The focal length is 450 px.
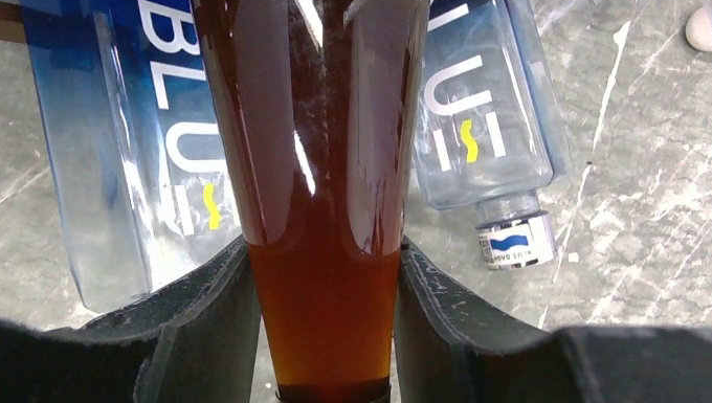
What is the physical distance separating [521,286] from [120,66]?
25.4 centimetres

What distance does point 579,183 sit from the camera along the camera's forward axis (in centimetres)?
30.5

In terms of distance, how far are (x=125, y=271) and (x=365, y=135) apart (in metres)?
0.11

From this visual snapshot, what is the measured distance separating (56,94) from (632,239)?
0.34 meters

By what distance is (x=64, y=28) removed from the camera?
0.17 metres

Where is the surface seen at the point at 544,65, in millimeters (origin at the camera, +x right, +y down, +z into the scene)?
(81, -58, 191)

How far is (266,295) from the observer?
118 mm

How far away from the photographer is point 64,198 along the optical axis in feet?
0.58

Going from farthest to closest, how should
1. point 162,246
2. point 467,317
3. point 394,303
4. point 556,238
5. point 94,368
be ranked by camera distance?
point 556,238, point 162,246, point 394,303, point 467,317, point 94,368

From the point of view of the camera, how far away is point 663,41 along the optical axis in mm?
326

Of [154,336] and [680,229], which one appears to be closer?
[154,336]

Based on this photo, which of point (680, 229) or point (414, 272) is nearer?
point (414, 272)

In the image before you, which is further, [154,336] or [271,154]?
[271,154]

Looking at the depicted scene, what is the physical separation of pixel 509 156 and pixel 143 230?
0.14m

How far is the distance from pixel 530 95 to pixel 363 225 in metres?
0.11

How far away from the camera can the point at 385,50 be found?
98 mm

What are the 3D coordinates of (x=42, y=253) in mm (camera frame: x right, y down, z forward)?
(-171, 29, 243)

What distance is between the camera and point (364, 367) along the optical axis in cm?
12.1

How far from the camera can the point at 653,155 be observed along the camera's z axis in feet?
1.04

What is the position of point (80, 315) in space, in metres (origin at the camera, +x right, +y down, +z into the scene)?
(-0.151, 0.062, 0.245)

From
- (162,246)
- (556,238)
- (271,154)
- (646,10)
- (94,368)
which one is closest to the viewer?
(94,368)

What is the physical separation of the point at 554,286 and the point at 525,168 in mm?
142

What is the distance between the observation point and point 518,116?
0.18 m
